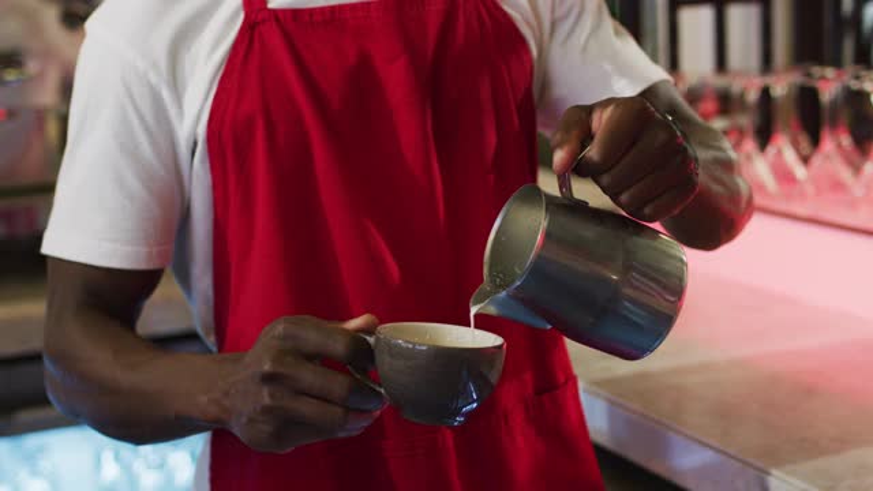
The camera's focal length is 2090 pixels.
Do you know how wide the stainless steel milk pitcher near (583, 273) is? 9.0 cm
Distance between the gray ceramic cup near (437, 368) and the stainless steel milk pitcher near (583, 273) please 14.2 cm
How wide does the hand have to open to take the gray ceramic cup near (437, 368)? 8.2 cm
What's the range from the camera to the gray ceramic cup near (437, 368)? 137.9 cm
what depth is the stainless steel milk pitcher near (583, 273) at 145.7 cm
